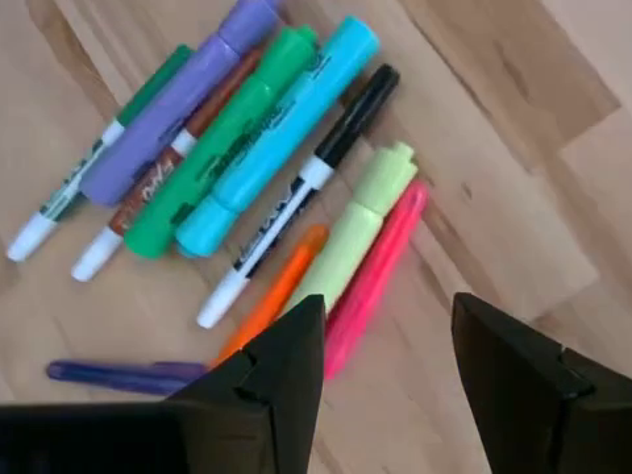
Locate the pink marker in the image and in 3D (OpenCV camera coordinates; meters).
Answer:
(382, 269), at (0.027, 0.013, 0.172)

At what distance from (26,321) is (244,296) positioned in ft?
0.40

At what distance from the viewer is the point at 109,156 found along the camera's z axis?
202 mm

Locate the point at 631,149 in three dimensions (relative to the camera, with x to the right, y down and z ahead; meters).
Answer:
(0.121, -0.034, 0.153)

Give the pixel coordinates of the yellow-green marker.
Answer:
(356, 231)

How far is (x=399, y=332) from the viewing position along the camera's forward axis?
0.18 metres

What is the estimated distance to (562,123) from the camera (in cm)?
16.0

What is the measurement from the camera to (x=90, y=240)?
8.75 inches

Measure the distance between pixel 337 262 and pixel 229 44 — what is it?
0.10 meters

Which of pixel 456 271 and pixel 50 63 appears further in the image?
pixel 50 63

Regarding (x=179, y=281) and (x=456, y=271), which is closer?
(x=456, y=271)

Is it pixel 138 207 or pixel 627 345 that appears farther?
pixel 138 207

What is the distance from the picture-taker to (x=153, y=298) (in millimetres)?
212

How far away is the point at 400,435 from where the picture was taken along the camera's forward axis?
0.580 feet

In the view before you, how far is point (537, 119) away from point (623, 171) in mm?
38

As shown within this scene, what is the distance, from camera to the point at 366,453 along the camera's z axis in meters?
0.18

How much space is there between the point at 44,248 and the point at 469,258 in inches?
8.28

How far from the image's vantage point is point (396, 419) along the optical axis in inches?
6.99

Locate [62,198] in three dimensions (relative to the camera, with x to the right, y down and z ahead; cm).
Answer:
(-12.3, -1.9, 21.8)
